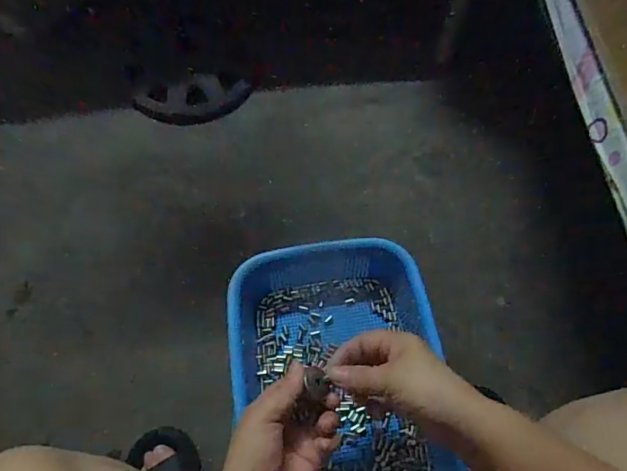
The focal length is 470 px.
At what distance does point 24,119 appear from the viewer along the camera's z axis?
0.942 metres

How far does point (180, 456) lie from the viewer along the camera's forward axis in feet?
2.260

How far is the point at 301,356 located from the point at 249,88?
0.701 metres

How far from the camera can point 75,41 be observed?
37.40 inches

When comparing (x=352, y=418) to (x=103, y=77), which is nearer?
(x=352, y=418)

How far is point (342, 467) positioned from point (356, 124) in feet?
2.438

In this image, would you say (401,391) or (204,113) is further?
(204,113)

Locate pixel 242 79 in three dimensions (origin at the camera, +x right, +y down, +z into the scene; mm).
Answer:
(-149, -330, 1041)

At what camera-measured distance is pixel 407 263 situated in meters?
0.503

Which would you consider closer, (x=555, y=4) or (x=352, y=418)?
(x=352, y=418)

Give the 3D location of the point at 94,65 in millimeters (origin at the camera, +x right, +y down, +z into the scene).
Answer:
(-425, -328, 971)

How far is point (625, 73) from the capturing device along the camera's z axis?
0.685 metres

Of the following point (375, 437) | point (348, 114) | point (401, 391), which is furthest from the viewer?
point (348, 114)

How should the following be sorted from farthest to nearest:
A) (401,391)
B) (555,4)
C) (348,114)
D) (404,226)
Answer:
1. (348,114)
2. (404,226)
3. (555,4)
4. (401,391)

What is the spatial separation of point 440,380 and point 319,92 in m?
0.818

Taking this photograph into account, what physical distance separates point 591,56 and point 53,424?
3.152 feet

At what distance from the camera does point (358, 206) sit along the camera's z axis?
0.955 meters

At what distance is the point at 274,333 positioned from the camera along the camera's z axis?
1.740 feet

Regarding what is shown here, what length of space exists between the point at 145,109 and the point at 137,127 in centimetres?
4.4

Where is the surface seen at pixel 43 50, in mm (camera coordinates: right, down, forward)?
(-509, -344, 946)

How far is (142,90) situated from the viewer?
100.6 centimetres

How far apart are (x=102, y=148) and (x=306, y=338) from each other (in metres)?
0.653

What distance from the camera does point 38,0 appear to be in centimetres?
91.1
